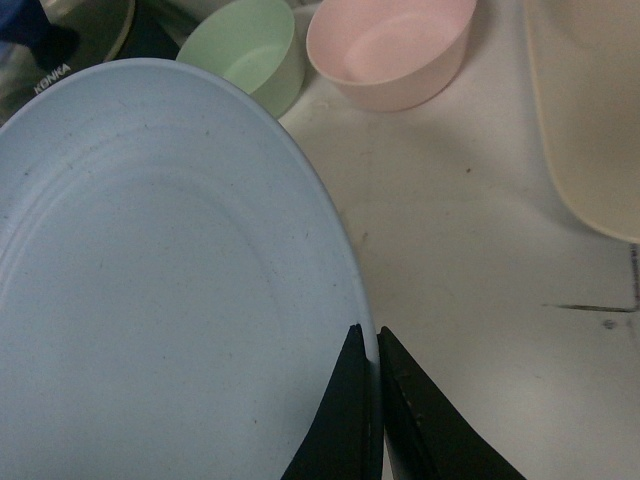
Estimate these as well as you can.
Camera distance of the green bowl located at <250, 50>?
Its depth is about 35.8 centimeters.
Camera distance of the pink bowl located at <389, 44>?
Its depth is about 30.7 centimeters.
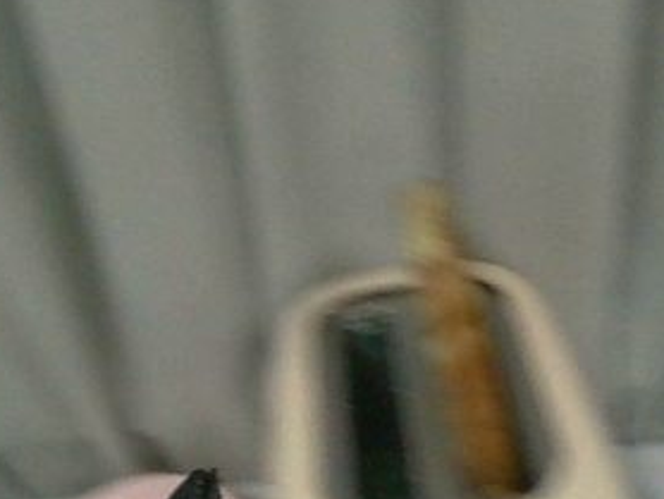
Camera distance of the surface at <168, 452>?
Its depth is about 53.7 centimeters.
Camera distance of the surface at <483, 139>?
Its depth is about 40.3 centimeters.
